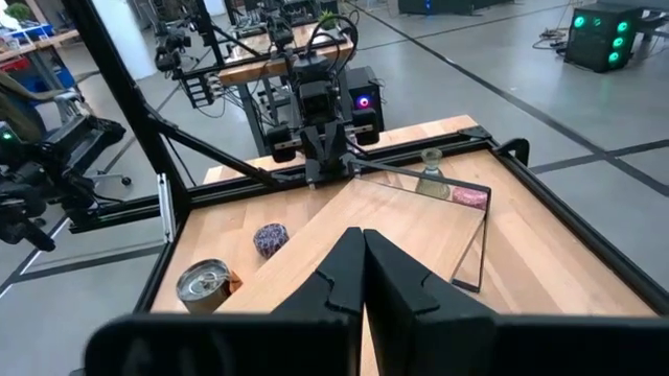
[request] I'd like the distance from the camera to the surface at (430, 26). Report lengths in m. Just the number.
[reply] 5.550
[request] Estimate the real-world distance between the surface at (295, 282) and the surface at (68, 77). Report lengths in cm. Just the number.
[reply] 503.8
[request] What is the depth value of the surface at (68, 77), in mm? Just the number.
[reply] 4047
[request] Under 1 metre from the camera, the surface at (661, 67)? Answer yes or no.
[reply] No
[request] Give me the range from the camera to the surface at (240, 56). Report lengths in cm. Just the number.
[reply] 205.9
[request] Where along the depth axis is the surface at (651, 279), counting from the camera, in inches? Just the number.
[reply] 17.5
